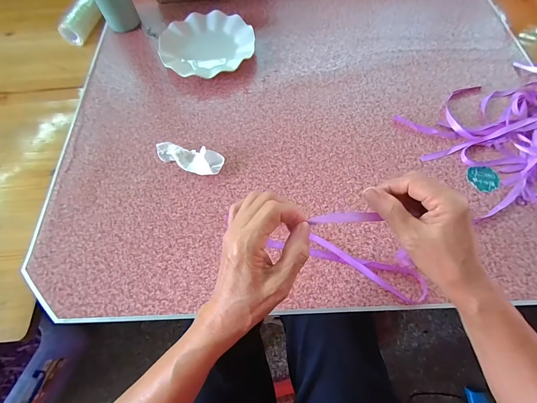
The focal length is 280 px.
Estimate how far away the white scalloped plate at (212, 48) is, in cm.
55.3
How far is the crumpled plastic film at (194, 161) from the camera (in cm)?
44.4
